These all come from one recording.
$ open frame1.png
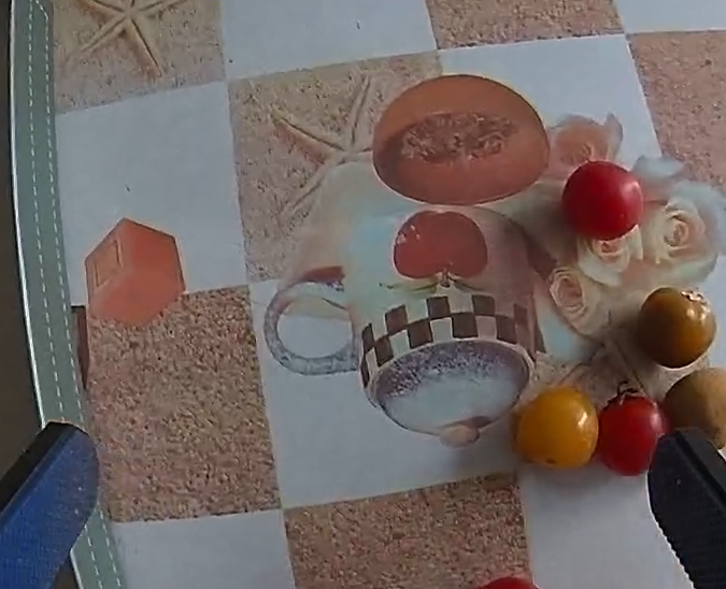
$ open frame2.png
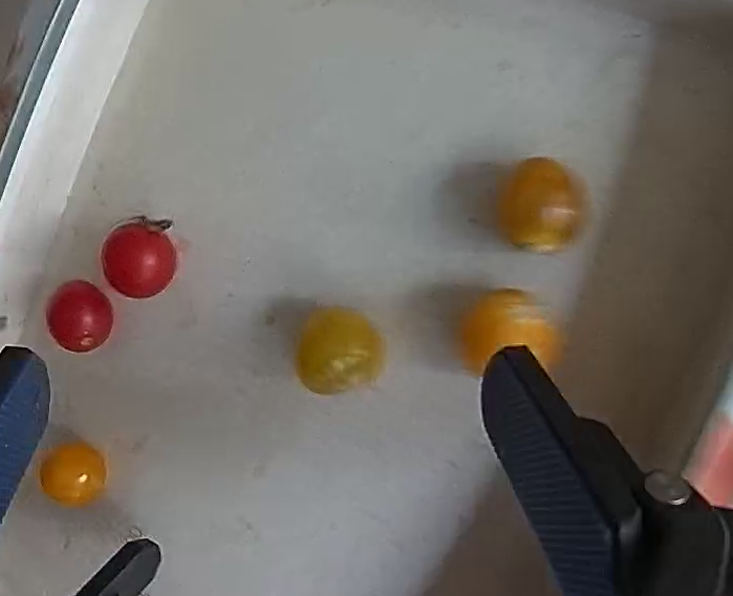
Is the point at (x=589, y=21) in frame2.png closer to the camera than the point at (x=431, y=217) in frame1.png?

Yes.

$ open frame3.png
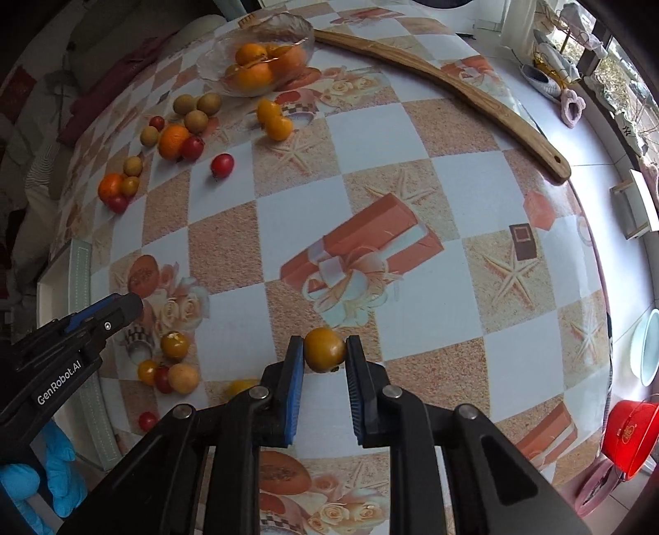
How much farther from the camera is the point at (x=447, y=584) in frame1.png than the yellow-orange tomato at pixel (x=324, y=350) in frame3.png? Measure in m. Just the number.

0.065

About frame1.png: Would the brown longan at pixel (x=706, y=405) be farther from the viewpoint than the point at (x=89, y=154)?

No.

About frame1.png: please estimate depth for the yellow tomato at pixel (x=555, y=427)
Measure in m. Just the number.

0.164

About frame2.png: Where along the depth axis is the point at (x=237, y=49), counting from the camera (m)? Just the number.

0.184

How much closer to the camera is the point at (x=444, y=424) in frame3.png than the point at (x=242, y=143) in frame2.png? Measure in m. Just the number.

0.121

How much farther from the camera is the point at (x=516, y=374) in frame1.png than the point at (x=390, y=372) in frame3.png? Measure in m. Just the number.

0.040

